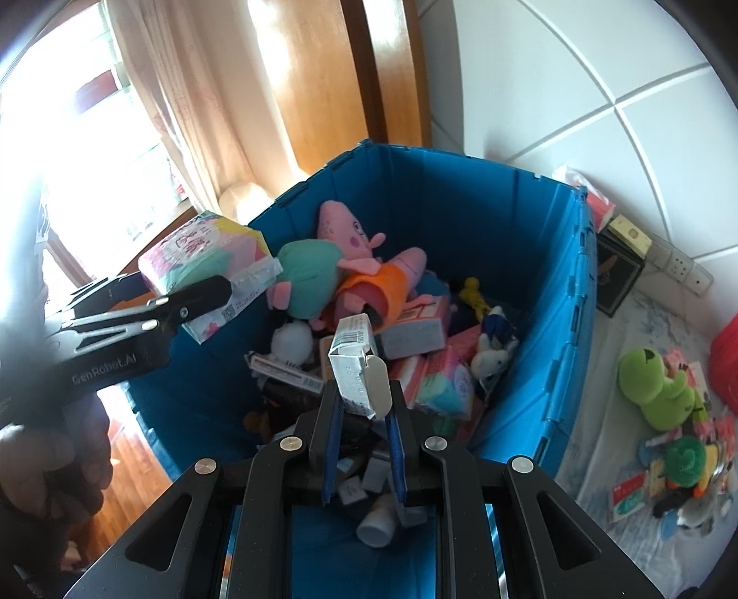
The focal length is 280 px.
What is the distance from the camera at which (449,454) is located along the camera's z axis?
7.1cm

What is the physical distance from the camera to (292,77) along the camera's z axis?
0.53 meters

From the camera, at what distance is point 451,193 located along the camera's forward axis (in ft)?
1.47

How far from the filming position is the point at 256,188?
1143 millimetres

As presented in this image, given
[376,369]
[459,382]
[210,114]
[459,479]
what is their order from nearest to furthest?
[459,479]
[376,369]
[459,382]
[210,114]

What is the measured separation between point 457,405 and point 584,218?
0.28 meters

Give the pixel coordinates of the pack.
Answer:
(202, 249)

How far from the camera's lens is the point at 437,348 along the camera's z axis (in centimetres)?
36.9

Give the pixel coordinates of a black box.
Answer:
(616, 272)

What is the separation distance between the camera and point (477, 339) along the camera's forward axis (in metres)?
0.39

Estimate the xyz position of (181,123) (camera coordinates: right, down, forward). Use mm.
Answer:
(-707, -726, 731)

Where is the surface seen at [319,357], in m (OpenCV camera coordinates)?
(-0.064, 0.064, 0.392)

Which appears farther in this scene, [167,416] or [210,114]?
[210,114]

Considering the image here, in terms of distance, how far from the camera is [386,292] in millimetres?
351

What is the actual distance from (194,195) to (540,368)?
129.8 cm

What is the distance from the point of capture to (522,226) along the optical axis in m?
0.41

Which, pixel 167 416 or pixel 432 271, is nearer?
pixel 167 416

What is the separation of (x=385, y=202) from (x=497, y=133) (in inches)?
13.38

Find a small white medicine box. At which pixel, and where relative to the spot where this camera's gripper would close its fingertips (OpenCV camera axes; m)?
[354,364], offset (-0.005, -0.019, -0.033)

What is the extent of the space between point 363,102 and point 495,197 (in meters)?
0.37

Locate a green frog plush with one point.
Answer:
(655,382)
